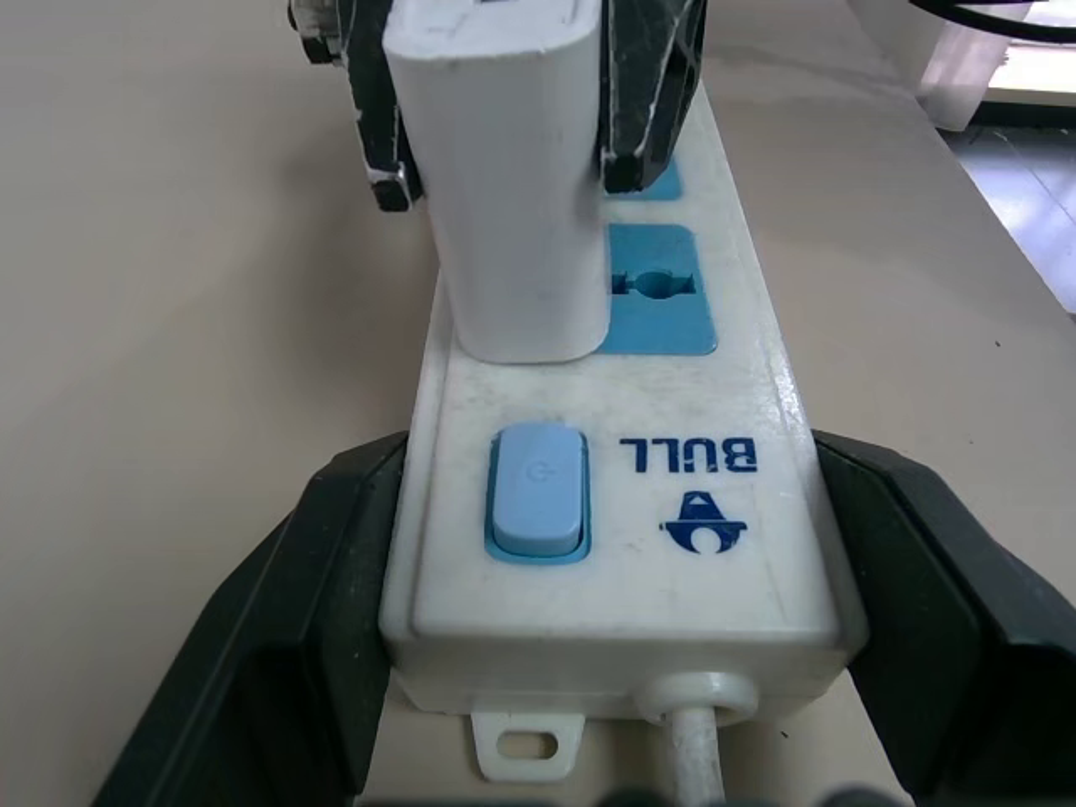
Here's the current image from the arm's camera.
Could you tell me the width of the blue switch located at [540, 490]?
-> 1.2 centimetres
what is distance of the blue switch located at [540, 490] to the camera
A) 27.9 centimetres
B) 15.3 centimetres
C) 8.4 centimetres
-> C
